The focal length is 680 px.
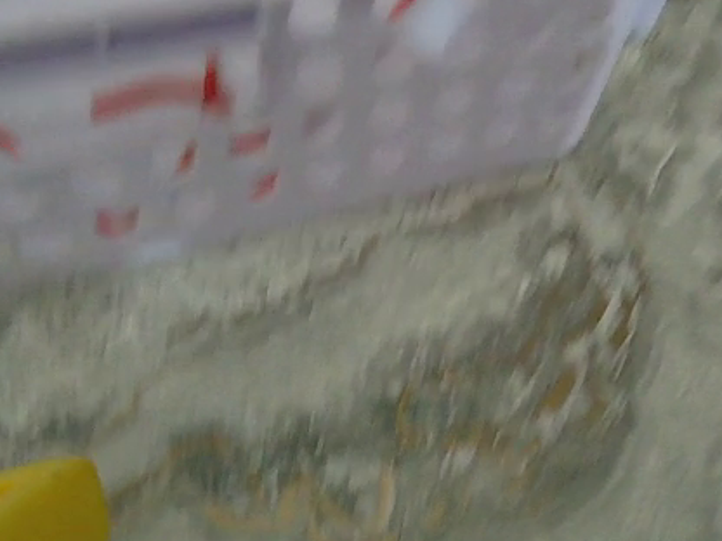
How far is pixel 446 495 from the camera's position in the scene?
13.9cm

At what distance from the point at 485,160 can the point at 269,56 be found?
74mm

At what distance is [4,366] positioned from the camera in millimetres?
155

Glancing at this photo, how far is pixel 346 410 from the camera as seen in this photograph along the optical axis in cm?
14.9

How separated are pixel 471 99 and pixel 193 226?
6.8 centimetres

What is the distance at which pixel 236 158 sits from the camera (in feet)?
0.451

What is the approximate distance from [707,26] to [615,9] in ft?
0.374

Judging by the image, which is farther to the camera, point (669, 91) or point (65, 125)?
point (669, 91)

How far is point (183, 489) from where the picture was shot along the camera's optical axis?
0.141 m

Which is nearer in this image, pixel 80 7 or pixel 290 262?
pixel 80 7

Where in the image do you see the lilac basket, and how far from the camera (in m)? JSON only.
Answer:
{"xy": [309, 75], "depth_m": 0.120}

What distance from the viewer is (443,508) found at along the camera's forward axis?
13.8 centimetres

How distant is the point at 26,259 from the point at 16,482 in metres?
0.071

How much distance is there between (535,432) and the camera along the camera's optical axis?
14.6 centimetres

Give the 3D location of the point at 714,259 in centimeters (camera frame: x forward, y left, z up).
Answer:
(16.8, -9.2, 0.3)

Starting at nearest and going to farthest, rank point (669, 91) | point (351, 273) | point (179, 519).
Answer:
point (179, 519), point (351, 273), point (669, 91)

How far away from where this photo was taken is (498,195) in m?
0.179

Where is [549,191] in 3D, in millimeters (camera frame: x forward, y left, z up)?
(179, -51, 21)
